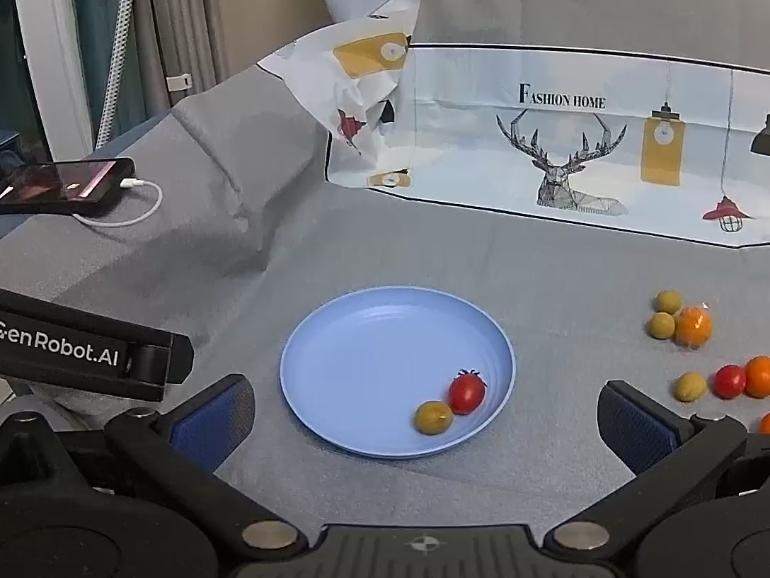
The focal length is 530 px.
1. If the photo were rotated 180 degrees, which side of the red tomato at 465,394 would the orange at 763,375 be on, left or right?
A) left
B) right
A)
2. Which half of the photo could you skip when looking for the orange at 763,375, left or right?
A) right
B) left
B)
